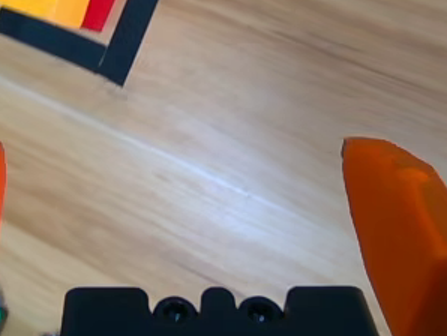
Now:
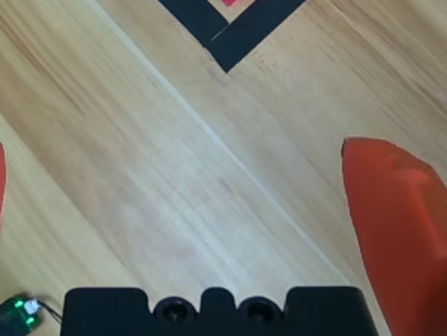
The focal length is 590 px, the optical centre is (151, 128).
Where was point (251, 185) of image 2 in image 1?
[181, 168]
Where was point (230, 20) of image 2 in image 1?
[107, 42]
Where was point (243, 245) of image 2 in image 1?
[196, 218]
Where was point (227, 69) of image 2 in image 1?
[121, 84]
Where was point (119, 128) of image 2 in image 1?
[59, 168]
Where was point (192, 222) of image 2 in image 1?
[149, 218]
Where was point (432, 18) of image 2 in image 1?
out of view
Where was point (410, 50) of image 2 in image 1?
[255, 5]
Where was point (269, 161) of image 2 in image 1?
[186, 143]
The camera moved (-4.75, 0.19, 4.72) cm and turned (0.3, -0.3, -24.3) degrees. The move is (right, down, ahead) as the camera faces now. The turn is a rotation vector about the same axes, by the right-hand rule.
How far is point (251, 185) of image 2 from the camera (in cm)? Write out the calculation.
Same point in image 1: (181, 168)
Lens distortion: small
Without the rotation = (181, 168) rotated by (-0.3, 0.3, 24.3) degrees = (164, 180)
Parallax in x = 164 - 251 = -87 px
Pixels from centre = 164 - 151 = 13 px
Depth = (focal length × move right - pixels from centre × move ahead) / parallax = (590 × (-4.75) - 13 × 4.72) / (-87) = (-2802.5 - 61.36) / (-87) = -2863.86 / (-87) = 32.9 cm
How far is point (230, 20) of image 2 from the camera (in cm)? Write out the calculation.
Same point in image 1: (107, 42)
Lens distortion: small
Without the rotation = (107, 42) rotated by (-0.3, 0.3, 24.3) degrees = (149, 35)
Parallax in x = 149 - 230 = -81 px
Pixels from centre = 149 - 151 = -2 px
Depth = (focal length × move right - pixels from centre × move ahead) / parallax = (590 × (-4.75) - (-2) × 4.72) / (-81) = (-2802.5 - (-9.44)) / (-81) = -2793.06 / (-81) = 34.5 cm
